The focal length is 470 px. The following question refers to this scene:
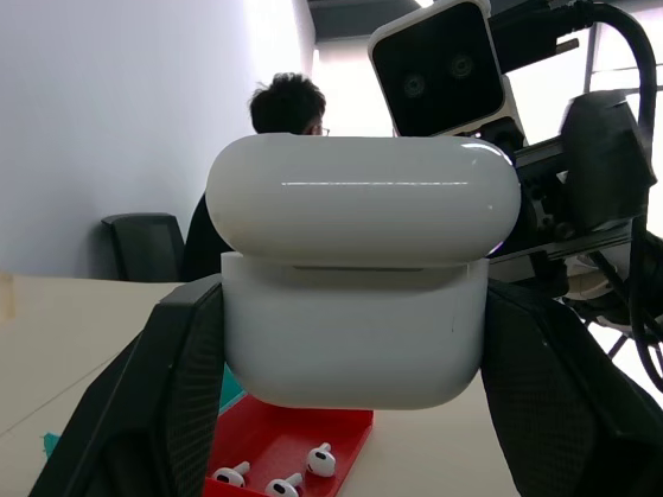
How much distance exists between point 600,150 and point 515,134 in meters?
0.047

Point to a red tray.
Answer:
[297, 443]

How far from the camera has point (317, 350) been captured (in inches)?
3.34

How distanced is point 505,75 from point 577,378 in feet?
0.470

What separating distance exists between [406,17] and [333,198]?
13.1cm

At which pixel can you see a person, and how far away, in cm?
[285,106], 107.4 cm

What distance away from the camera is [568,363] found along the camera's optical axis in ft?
0.210

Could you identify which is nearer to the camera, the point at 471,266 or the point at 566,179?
the point at 471,266

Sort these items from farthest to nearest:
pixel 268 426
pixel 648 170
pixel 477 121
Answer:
pixel 268 426
pixel 477 121
pixel 648 170

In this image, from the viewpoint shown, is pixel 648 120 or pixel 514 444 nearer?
pixel 514 444

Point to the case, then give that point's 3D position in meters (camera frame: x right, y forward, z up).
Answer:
[355,330], at (0.004, 0.085, -0.015)

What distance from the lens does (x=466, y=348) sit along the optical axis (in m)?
0.084

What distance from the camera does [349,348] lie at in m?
0.085

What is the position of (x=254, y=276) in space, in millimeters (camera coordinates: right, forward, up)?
(-14, 86, -5)

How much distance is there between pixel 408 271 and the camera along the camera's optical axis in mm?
85

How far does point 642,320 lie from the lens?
0.773 ft

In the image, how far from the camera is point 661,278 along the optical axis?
267 mm

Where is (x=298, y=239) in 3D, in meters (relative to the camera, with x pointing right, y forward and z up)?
(-0.005, 0.076, 0.002)

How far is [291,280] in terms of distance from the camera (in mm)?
85

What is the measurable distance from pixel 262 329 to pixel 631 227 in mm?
137
